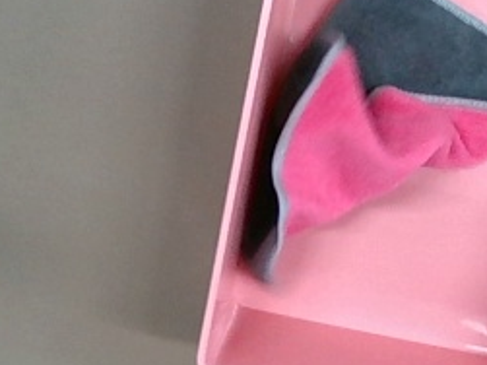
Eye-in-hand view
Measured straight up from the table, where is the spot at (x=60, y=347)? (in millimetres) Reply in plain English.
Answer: Its height is 0mm.
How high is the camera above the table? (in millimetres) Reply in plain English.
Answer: The camera is at 492mm.
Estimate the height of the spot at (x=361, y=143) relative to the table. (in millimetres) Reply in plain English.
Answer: It's 26mm up.
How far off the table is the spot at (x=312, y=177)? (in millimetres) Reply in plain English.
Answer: Its height is 27mm.
